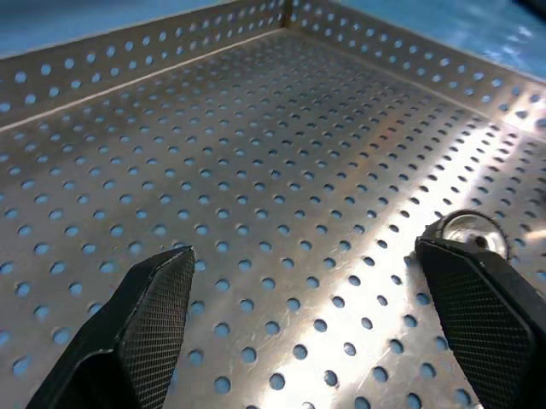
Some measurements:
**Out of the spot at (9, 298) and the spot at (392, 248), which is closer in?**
The spot at (9, 298).

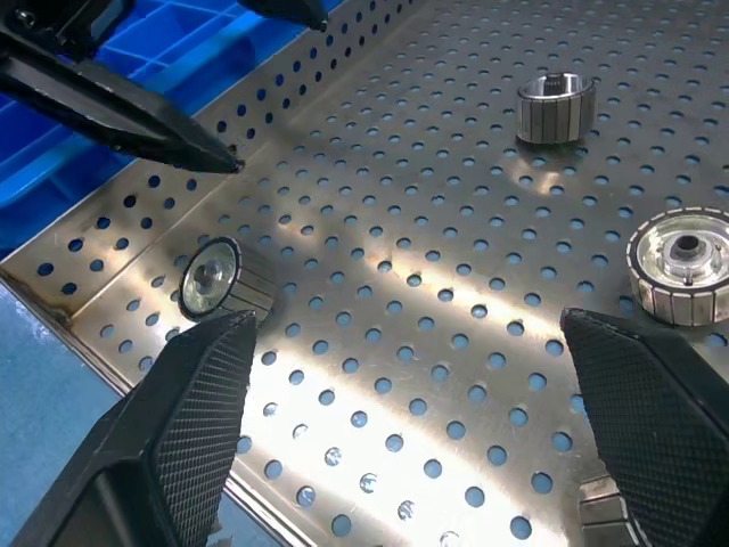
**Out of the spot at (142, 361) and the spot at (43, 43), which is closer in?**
The spot at (43, 43).

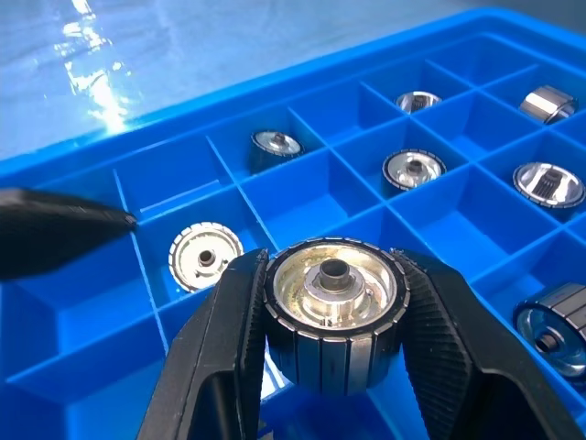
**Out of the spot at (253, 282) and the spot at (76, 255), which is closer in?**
The spot at (253, 282).

